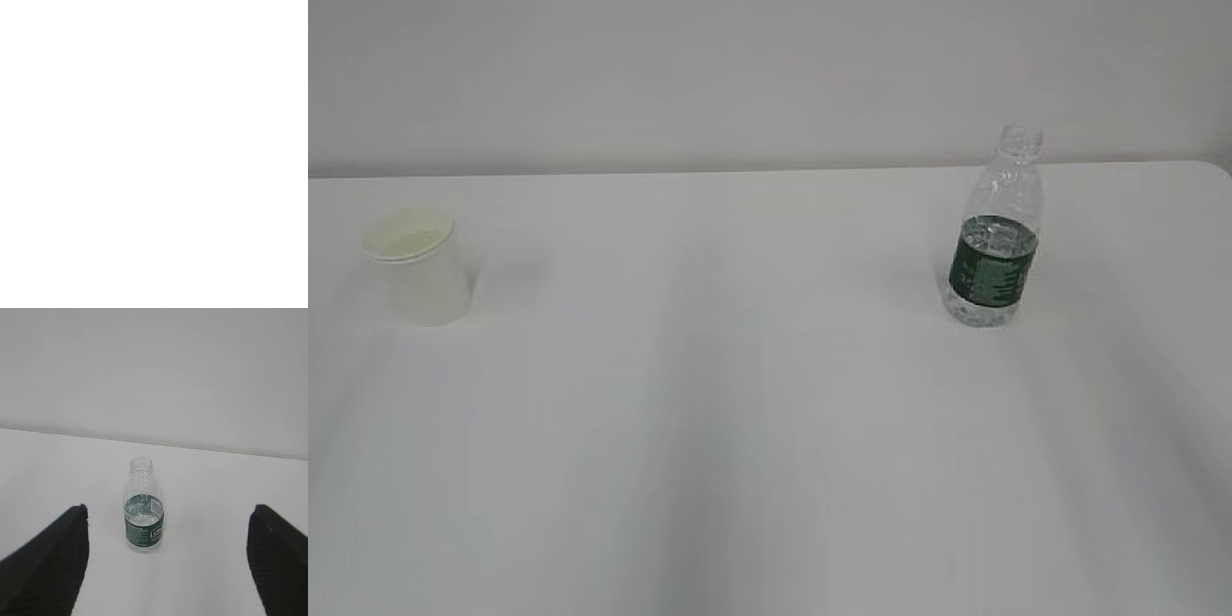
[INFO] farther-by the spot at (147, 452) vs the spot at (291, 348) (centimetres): 16.6
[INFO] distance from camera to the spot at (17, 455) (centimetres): 66.8
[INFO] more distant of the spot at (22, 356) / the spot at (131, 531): spot at (22, 356)
